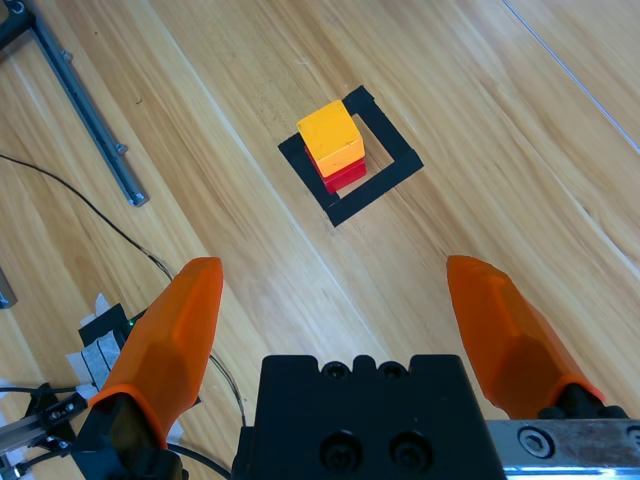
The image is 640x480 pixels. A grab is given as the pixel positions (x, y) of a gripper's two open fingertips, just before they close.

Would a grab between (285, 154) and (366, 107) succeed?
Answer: Yes

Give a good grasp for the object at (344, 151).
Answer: [[302, 164], [367, 128]]

